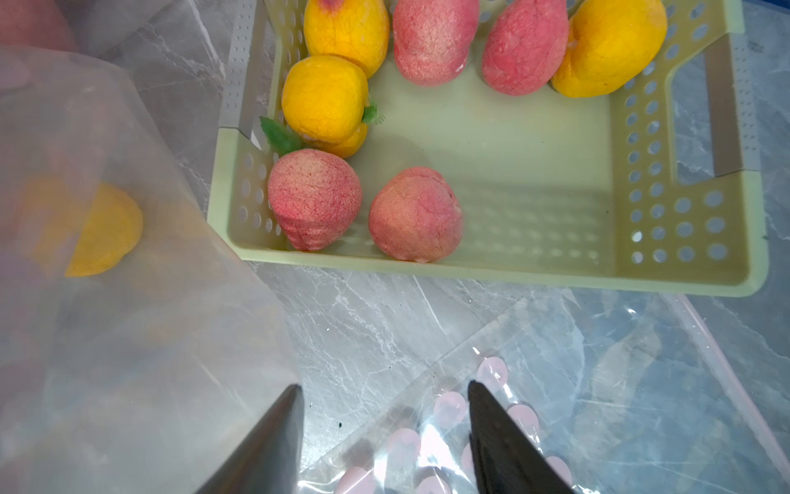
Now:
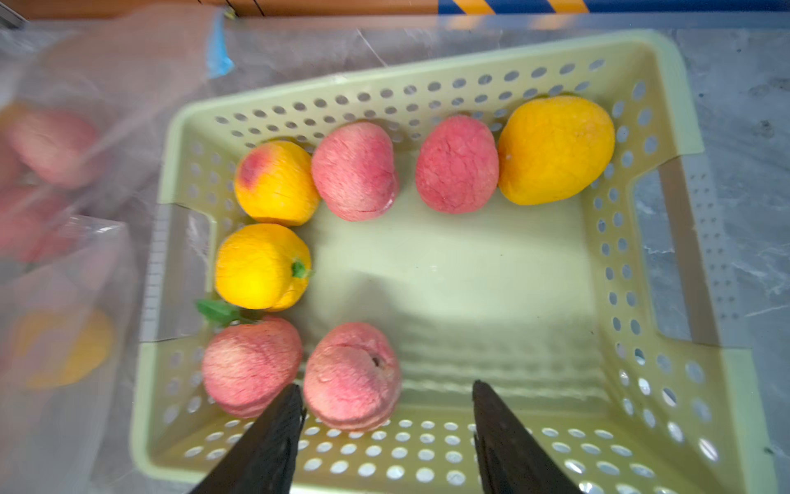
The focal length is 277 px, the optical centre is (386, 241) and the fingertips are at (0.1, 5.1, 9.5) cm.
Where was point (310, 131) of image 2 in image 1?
out of view
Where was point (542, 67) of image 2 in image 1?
out of view
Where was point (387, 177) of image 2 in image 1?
[473, 31]
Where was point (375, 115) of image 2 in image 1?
out of view
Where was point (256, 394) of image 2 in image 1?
[332, 211]
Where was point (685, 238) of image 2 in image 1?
[723, 97]
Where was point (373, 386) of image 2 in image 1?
[452, 209]
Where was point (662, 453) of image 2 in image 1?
[669, 276]
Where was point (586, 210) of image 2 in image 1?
[615, 113]
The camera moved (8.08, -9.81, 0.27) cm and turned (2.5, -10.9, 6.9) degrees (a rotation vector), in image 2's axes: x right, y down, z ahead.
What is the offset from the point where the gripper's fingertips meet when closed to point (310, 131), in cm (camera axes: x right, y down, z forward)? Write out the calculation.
Match in image 1: out of view, so can't triangulate
Depth ≈ 20.5 cm
Right of the camera ≈ -5.6 cm
Down from the camera ≈ -7.5 cm
Offset = (right, down, depth) - fingertips = (-5.6, -7.5, 20.5) - (0.1, 5.1, 9.5) = (-5.7, -12.6, 11.0) cm
Is that point where the fingertips would close? no
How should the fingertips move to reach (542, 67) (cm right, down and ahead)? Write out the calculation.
Match in image 1: out of view, so can't triangulate
Depth ≈ 15.6 cm
Right of the camera ≈ 8.8 cm
Down from the camera ≈ -9.1 cm
Offset = (right, down, depth) - fingertips = (8.8, -9.1, 15.6) - (0.1, 5.1, 9.5) = (8.7, -14.2, 6.1) cm
Is that point where the fingertips would close? no
